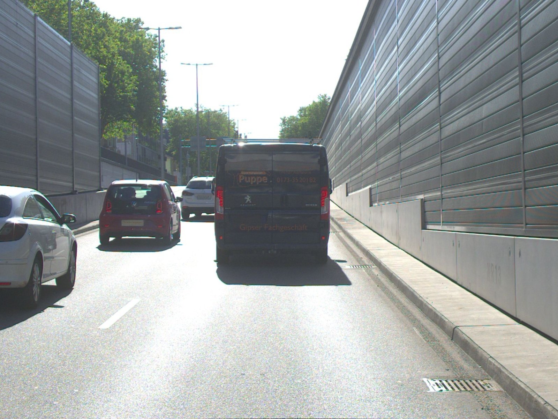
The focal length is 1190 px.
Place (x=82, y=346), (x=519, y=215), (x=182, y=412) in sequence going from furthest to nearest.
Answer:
(x=519, y=215)
(x=82, y=346)
(x=182, y=412)

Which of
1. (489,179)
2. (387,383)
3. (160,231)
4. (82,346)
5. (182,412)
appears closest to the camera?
(182,412)

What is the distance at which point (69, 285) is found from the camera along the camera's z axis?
52.6 feet

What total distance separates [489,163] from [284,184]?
678 cm

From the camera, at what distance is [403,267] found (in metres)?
19.0

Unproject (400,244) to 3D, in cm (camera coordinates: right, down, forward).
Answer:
(244, 71, 2399)

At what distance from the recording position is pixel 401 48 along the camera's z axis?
2479 centimetres

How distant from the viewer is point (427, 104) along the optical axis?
20.6 m

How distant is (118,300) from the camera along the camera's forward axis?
14889 mm

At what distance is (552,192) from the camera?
1060cm

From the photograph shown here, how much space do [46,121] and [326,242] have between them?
37.3 feet

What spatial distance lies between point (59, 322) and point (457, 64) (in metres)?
7.03

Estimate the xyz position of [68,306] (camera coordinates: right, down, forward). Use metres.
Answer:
(-2.51, 1.14, 14.27)

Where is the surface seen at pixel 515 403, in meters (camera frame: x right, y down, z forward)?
(1.66, 1.35, 8.37)

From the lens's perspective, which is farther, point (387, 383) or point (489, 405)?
point (387, 383)

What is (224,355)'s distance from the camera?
10.5m

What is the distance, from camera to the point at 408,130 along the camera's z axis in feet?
77.9

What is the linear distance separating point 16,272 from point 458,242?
6.32 meters

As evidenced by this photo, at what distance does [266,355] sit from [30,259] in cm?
386

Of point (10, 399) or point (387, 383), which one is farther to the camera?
point (387, 383)

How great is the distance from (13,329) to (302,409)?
4.95m

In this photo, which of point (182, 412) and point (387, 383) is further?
point (387, 383)

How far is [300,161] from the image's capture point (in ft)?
67.0
